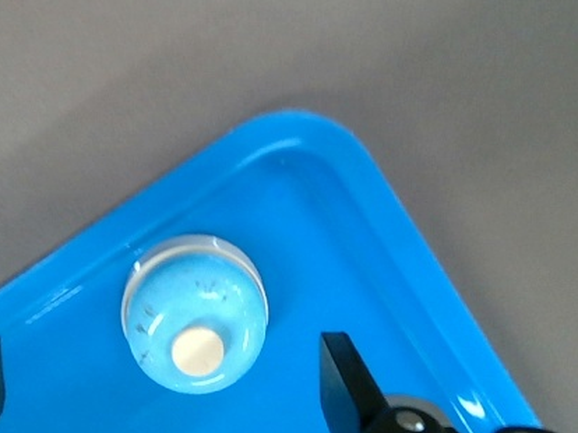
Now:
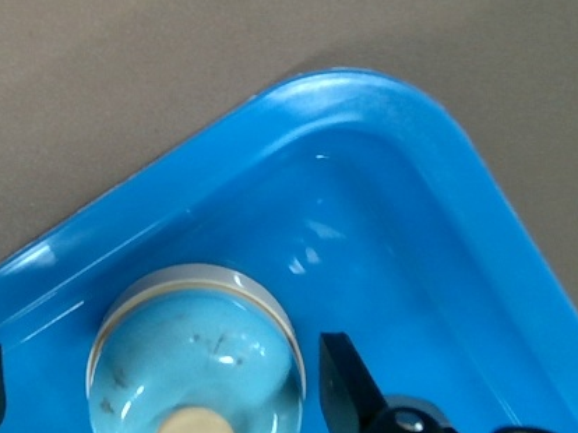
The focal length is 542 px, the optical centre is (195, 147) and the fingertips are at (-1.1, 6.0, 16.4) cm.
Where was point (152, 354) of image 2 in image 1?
[169, 295]
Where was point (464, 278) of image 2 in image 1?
[372, 245]
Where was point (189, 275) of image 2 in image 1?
[191, 245]
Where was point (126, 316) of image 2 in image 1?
[151, 270]
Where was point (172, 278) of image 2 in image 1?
[180, 247]
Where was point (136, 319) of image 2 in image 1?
[158, 273]
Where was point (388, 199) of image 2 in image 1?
[327, 193]
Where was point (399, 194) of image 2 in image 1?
[332, 190]
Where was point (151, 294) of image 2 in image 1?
[167, 256]
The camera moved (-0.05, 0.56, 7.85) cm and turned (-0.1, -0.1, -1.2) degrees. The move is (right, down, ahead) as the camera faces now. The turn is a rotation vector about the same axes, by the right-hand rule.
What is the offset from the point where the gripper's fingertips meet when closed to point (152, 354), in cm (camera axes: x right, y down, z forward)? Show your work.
In image 1: (169, 295)
Lens distortion: small
With the camera's turn undone = (169, 295) rotated by (0.1, 0.1, 1.2) degrees = (167, 293)
Disparity in y = 293 − 354 = -61 px
Pixels from centre = 293 − 147 = 146 px
Depth = (focal length × move down − pixels from centre × move ahead) / disparity = (542 × 0.56 − 146 × 7.85) / (-61) = (303.52 − 1146.1) / (-61) = -842.58 / (-61) = 13.8 cm
Right of the camera = (x − centre x) × depth / focal length = (152 − 195) × 13.8 / 542 = -1.1 cm
Down from the camera = (y − centre y) × depth / focal length = (354 − 147) × 13.8 / 542 = 5.3 cm
From the fingertips = (right, down, depth) − fingertips = (-1.1, 5.3, 13.8) − (-1.1, 6.0, 16.4) = (0.0, -0.7, -2.6) cm
Between the fingers? yes
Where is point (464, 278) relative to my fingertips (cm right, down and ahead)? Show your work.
In image 1: (372, 245)
Lens distortion: small
With the camera's turn undone = (372, 245) rotated by (0.1, 0.1, 1.2) degrees = (371, 248)
Disparity in x = 371 − 464 = -93 px
Pixels from centre = 371 − 195 = 176 px
Depth = (focal length × move right − pixels from centre × move ahead) / disparity = (542 × (-0.05) − 176 × 7.85) / (-93) = (-27.1 − 1381.6) / (-93) = -1408.7 / (-93) = 15.1 cm
Right of the camera = (x − centre x) × depth / focal length = (464 − 195) × 15.1 / 542 = 7.5 cm
Down from the camera = (y − centre y) × depth / focal length = (278 − 147) × 15.1 / 542 = 3.6 cm
From the fingertips = (right, down, depth) − fingertips = (7.5, 3.6, 15.1) − (-1.1, 6.0, 16.4) = (8.6, -2.4, -1.3) cm
Between the fingers? no
